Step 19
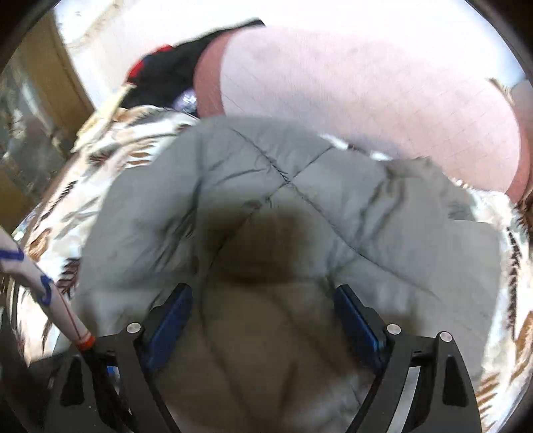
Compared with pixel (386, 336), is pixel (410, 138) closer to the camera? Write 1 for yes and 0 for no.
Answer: 0
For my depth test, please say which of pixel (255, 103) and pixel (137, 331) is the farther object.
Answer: Pixel (255, 103)
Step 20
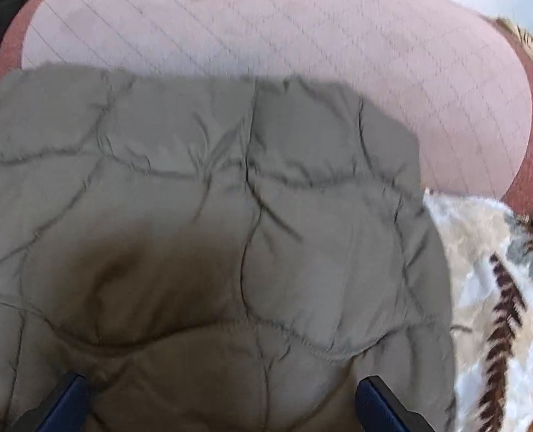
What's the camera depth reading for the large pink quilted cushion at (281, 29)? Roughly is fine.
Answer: Approx. 11 inches
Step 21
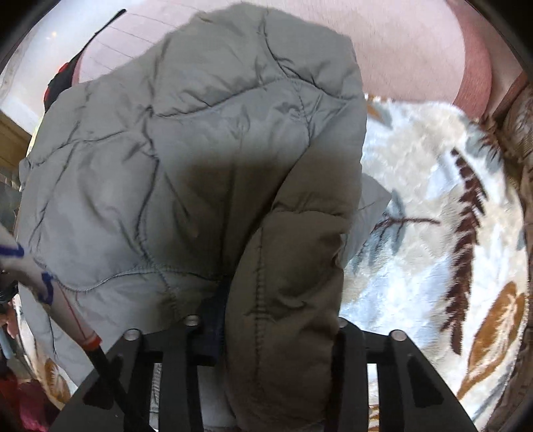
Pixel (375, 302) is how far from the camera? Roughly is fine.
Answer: Approx. 5 inches
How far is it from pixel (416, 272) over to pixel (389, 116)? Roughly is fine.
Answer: Approx. 7 inches
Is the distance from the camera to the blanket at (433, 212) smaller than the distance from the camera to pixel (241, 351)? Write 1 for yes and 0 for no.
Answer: 0
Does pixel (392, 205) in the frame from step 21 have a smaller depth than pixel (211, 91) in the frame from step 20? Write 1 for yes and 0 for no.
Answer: 1
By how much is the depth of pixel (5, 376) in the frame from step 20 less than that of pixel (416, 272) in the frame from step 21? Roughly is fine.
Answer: 2 inches
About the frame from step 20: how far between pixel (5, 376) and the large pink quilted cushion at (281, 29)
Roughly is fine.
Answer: Approx. 13 inches
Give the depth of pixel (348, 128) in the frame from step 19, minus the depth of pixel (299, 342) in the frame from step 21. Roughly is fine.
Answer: 9 inches
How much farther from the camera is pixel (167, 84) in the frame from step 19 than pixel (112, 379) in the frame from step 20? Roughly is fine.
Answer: 12 inches
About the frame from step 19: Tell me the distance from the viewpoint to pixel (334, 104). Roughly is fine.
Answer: Approx. 11 inches
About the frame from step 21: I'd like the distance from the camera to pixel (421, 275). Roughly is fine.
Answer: Approx. 5 inches
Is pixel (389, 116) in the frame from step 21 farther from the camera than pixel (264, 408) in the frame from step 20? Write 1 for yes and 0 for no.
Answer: 1
